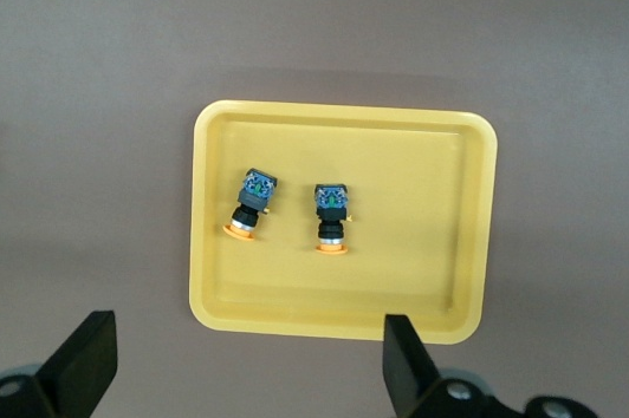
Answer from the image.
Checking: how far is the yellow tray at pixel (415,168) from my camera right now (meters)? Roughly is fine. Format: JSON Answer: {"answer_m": 0.53}
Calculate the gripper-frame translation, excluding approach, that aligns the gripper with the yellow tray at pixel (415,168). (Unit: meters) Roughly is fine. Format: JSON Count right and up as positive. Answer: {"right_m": 0.16, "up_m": 0.01}
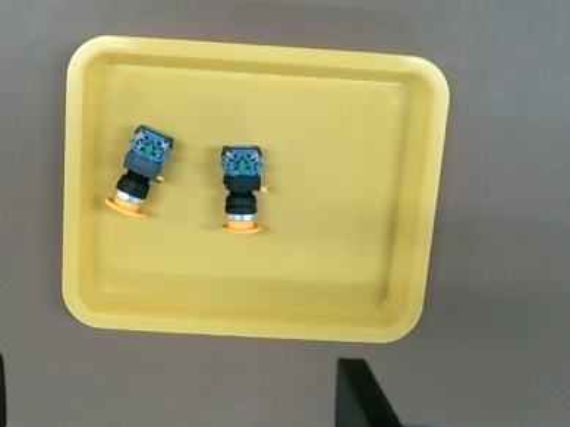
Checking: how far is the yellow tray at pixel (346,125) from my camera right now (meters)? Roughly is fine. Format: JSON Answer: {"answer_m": 0.52}
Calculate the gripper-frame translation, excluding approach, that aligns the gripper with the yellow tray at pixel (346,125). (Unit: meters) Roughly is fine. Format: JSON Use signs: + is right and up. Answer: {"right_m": 0.14, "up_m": 0.05}
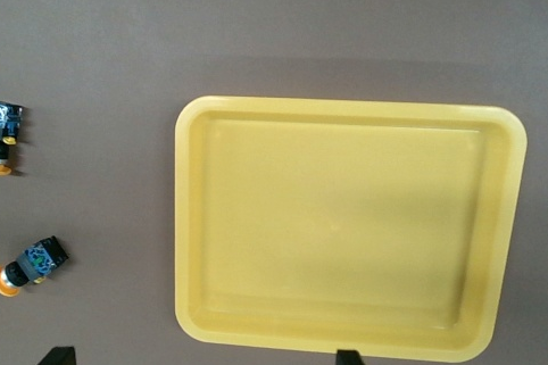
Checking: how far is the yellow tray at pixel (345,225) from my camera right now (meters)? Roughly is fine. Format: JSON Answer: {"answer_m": 0.47}
